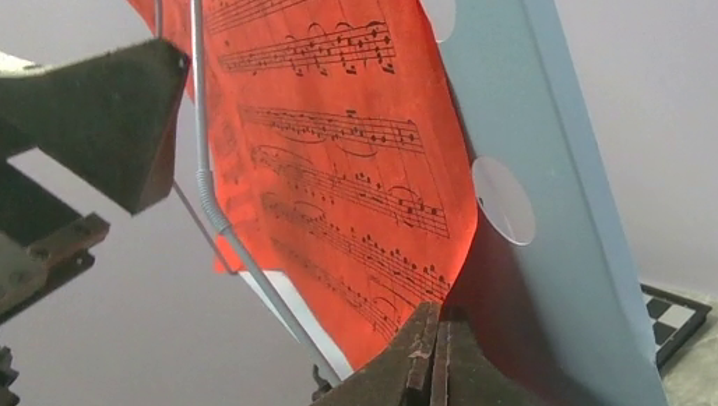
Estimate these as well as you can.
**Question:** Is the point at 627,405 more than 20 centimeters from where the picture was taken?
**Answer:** no

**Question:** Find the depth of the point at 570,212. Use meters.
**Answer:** 0.103 meters

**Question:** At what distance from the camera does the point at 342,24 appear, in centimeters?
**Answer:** 14.9 centimeters

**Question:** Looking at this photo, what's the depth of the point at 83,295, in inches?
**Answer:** 30.3 inches

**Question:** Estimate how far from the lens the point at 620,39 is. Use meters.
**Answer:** 0.662 meters

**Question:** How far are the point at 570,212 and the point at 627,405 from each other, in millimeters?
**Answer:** 43 millimeters

